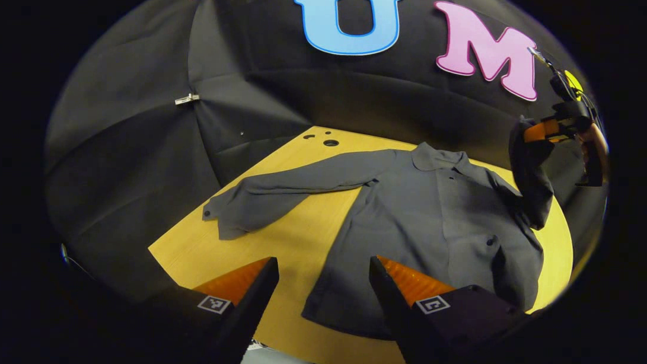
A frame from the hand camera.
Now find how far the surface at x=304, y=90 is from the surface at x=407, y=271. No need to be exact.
They're about 68 cm apart.

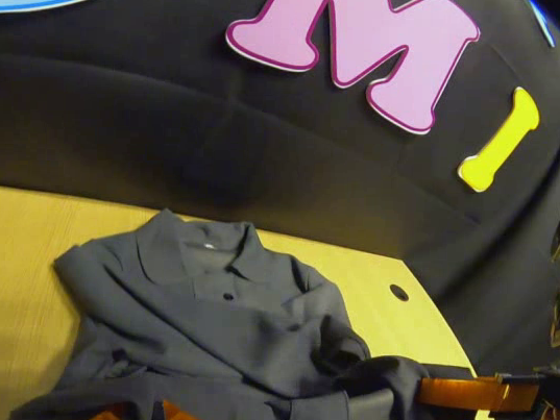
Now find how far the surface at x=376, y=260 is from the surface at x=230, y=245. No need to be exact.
They're about 40 cm apart.

